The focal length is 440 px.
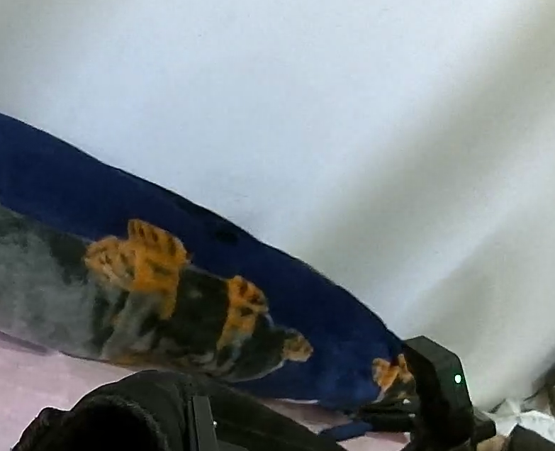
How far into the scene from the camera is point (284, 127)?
41.3 centimetres

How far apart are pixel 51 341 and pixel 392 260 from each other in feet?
1.478

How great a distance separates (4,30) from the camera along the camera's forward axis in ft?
0.876

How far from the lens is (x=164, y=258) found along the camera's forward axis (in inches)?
10.81

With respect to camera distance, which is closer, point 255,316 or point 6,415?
point 6,415

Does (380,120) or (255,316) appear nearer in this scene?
(255,316)

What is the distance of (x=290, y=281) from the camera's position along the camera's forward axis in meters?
0.387

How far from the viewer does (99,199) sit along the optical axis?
9.80 inches

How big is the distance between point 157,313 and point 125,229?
6.2 centimetres

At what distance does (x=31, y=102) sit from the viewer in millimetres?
307

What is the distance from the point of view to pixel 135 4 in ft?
0.986

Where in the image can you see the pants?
[124, 423]

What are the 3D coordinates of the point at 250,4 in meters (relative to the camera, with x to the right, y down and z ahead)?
(-0.012, -0.185, 0.334)

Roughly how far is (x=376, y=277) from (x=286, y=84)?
12.12 inches

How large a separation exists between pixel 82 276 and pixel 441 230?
48.4 cm

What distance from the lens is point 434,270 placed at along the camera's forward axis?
627mm

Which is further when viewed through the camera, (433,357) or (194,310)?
(433,357)

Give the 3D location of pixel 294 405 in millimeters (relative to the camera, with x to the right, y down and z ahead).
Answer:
(26, 200, 465)
